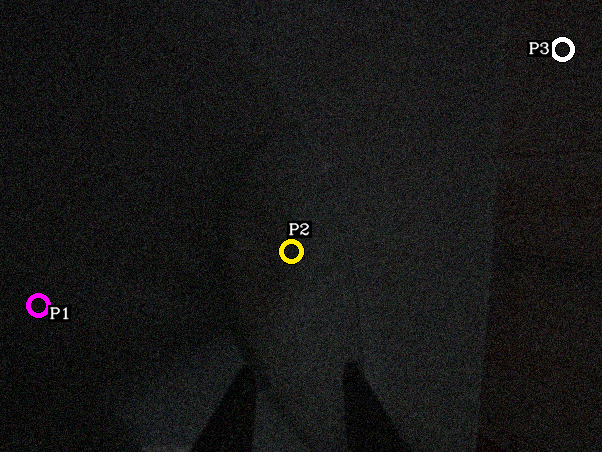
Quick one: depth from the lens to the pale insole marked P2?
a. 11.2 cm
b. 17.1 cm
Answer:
a
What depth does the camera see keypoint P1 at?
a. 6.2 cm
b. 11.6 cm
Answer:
a
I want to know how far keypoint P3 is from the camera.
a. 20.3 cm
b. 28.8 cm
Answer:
a
